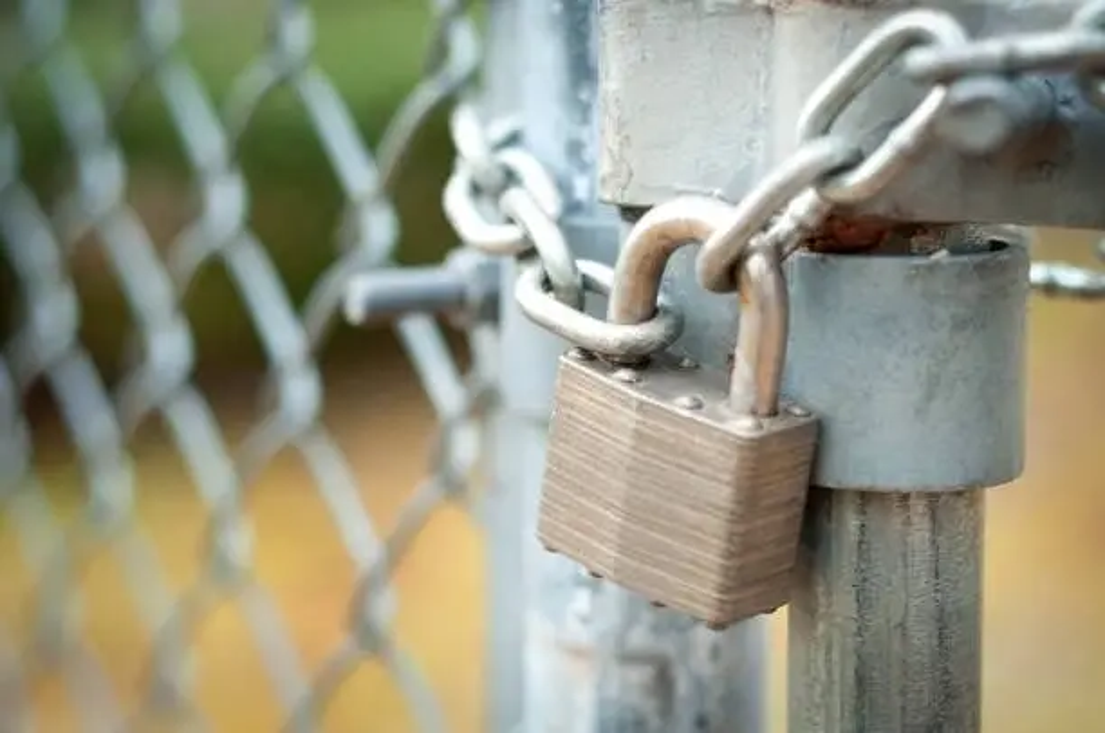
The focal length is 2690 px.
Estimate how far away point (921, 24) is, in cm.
38.8
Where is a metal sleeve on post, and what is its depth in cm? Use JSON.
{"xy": [912, 367], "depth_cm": 42.1}
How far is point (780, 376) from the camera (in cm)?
42.1
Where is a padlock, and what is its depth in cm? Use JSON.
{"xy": [687, 466], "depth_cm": 42.5}
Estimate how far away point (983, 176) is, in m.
0.402
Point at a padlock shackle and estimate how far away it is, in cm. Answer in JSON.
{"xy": [761, 334], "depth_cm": 41.4}
